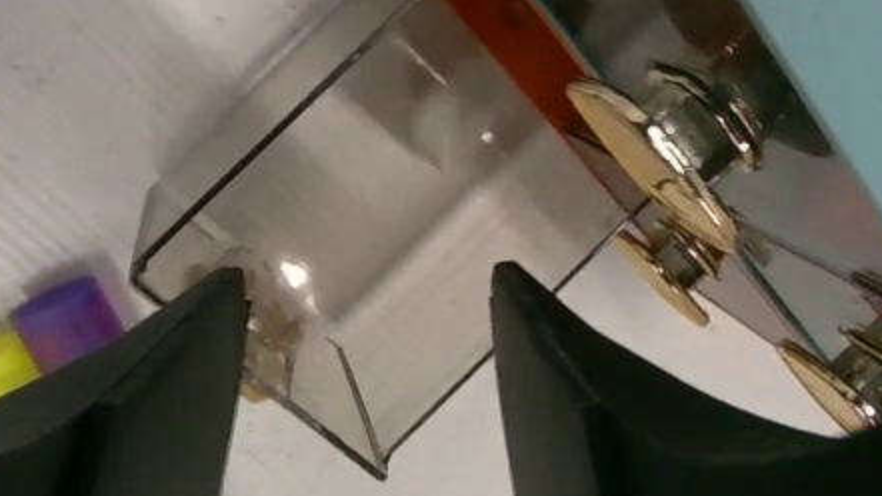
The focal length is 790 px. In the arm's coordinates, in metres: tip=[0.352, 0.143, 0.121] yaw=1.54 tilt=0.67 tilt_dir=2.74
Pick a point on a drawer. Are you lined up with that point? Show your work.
Drawer: pixel (333, 235)
Spot straight below the gripper: (292, 168)
Error right in the image ≈ 0.012 m
Error up in the image ≈ -0.023 m
Image right, in the arm's axes = (cos(yaw), sin(yaw)) = (cos(1.54), sin(1.54)) = (0.031, 1.000)
Image up, in the arm's axes = (-sin(yaw), cos(yaw)) = (-1.000, 0.031)
Move = error right · image right + error up · image up = 0.012 · (0.031, 1.000) + (-0.023) · (-1.000, 0.031) = (0.023, 0.011) m
New position = tip + move = (0.352, 0.143) + (0.023, 0.011) = (0.375, 0.154) m
Distance to move = √(0.023² + 0.011²) = 0.025 m
Lined up (within 0.02 m)? 0.025 ≥ 0.02, so no
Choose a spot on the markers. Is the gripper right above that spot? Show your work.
Markers: pixel (15, 347)
Spot straight below the gripper: (292, 168)
Error right in the image ≈ -0.082 m
Error up in the image ≈ -0.044 m
Image right, in the arm's axes = (cos(yaw), sin(yaw)) = (cos(1.54), sin(1.54)) = (0.031, 1.000)
Image up, in the arm's axes = (-sin(yaw), cos(yaw)) = (-1.000, 0.031)
Move = error right · image right + error up · image up = -0.082 · (0.031, 1.000) + (-0.044) · (-1.000, 0.031) = (0.041, -0.083) m
New position = tip + move = (0.352, 0.143) + (0.041, -0.083) = (0.393, 0.060) m
Distance to move = √(0.041² + (-0.083)²) = 0.093 m
Lined up (within 0.02 m)? 0.093 ≥ 0.02, so no
